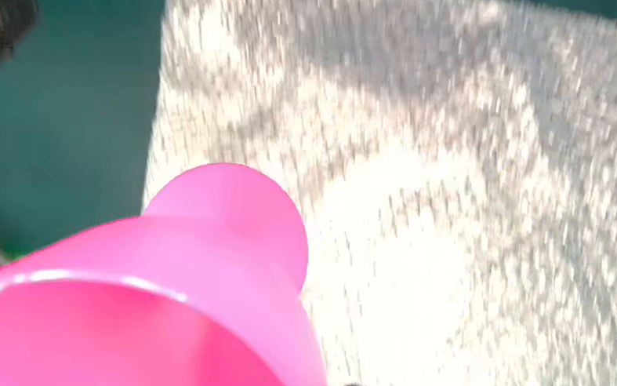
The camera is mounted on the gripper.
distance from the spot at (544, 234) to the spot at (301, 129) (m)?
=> 0.169
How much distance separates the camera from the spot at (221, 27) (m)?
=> 0.384
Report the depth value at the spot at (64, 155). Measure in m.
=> 0.459
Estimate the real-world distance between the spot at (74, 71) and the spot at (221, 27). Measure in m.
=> 0.146
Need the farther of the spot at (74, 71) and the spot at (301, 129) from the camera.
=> spot at (74, 71)
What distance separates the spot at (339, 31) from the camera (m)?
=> 0.350
